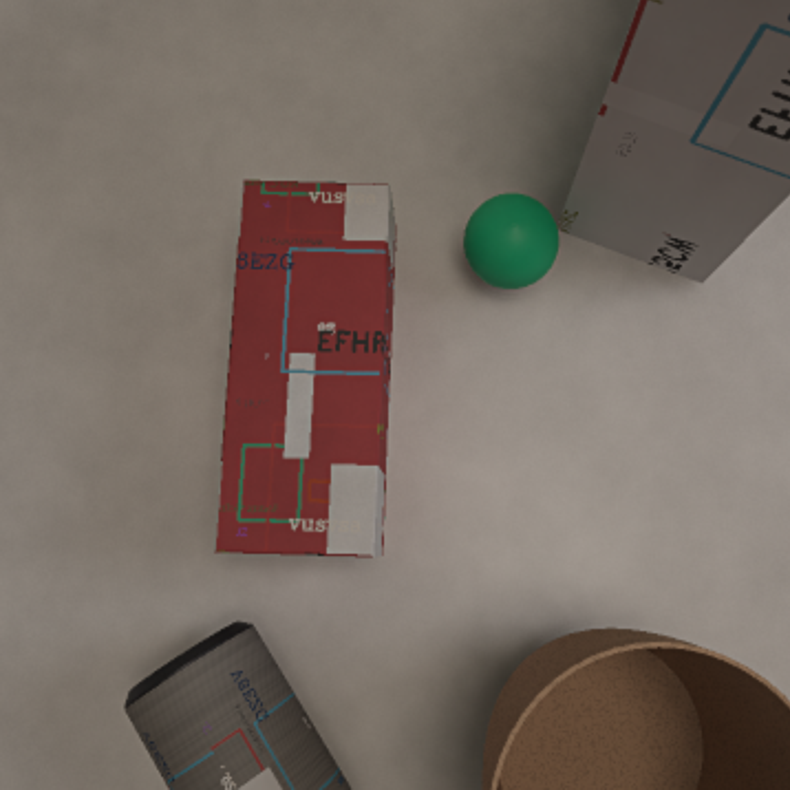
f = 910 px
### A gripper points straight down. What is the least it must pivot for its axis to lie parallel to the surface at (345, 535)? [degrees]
90 deg

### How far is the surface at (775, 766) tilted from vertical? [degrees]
2 deg

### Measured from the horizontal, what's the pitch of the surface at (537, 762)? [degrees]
0 deg

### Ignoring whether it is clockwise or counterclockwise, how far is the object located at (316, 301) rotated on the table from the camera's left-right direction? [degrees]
88 deg

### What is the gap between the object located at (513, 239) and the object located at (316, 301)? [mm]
29 mm

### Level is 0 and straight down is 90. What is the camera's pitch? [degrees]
80 deg

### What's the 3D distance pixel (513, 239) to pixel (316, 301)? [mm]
82 mm

